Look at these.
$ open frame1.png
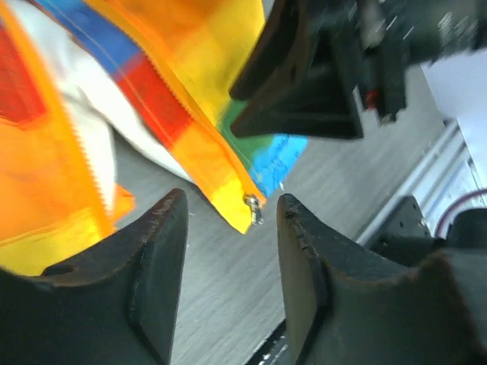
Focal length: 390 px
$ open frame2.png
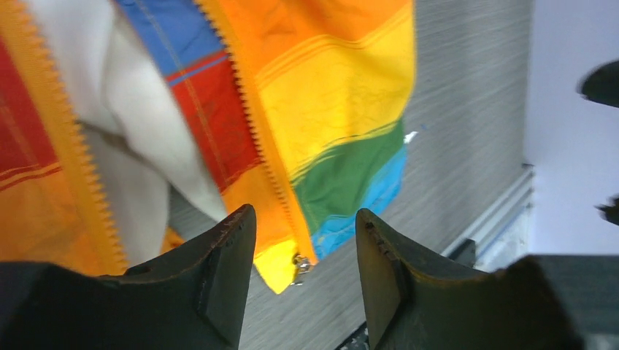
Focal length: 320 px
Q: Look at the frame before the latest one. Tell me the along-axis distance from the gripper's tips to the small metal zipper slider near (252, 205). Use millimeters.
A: 91
